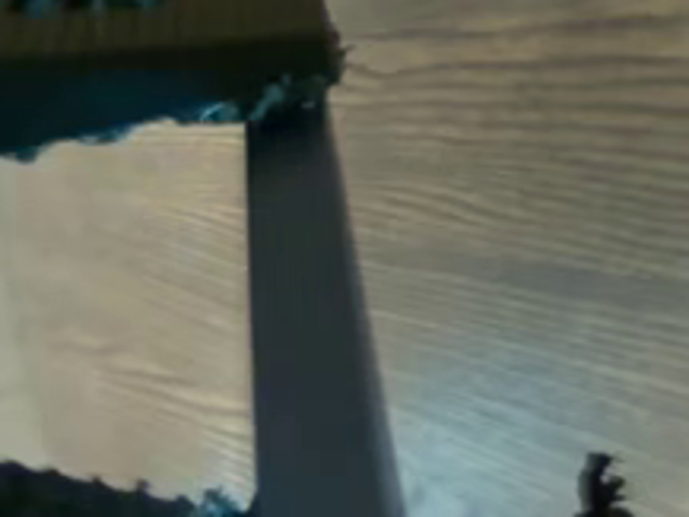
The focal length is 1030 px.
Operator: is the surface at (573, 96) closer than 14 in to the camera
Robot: Yes
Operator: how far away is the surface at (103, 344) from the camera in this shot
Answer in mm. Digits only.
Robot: 661
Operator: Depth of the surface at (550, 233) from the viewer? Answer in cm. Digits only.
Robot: 29
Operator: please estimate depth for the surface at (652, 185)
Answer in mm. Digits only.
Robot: 257
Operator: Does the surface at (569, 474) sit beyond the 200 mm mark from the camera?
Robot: Yes
